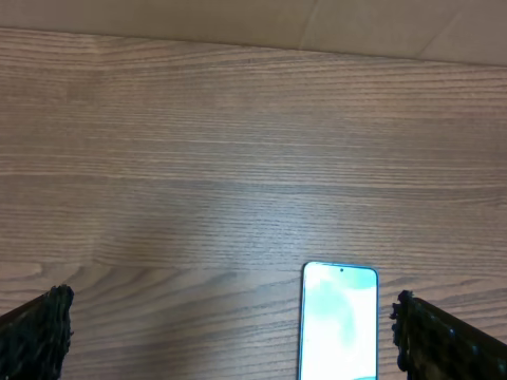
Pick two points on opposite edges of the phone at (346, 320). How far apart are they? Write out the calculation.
Actual span ≈ 7.5 cm
Endpoints: (301, 320), (377, 320)
Span in the image = 377 - 301 = 76 px
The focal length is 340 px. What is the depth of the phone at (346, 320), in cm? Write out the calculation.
Distance = focal length × actual span / span in the image = 340 × 7.5 / 76 = 33.6 cm
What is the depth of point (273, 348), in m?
0.329
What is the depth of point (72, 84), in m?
0.372
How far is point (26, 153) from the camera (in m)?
0.353
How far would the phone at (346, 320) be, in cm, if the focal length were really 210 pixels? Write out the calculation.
Distance = focal length × actual span / span in the image = 210 × 7.5 / 76 = 20.7 cm
